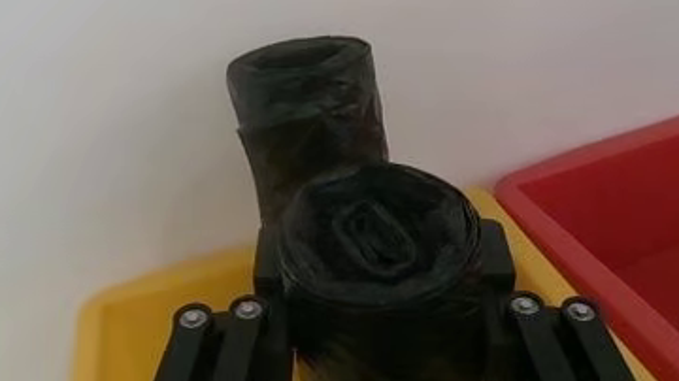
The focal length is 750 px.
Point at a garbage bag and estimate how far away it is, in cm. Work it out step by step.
Pixel: (304, 95)
Opposite edges: (242, 140), (380, 108)
Size in the image = √((380 - 242)² + (140 - 108)²) = 142 px
Real size ≈ 4.6 cm
Depth = focal length · real size / size in the image = 750 · 4.6 / 142 = 24.3 cm
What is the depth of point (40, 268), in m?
0.30
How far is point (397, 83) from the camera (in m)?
0.31
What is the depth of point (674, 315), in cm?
34.4
